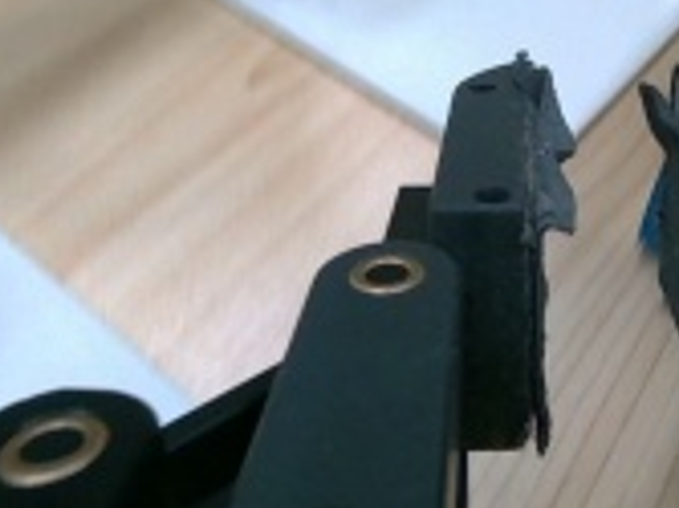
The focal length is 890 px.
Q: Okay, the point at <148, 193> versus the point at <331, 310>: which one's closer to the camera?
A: The point at <331, 310>.
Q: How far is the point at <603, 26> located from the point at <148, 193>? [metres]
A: 0.109 m.
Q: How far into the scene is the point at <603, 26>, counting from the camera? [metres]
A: 0.202 m.
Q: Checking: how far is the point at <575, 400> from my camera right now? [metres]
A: 0.155 m.
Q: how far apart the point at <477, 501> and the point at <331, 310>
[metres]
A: 0.087 m.
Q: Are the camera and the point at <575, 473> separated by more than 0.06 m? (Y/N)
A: Y.
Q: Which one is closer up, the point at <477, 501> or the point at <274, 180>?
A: The point at <477, 501>.
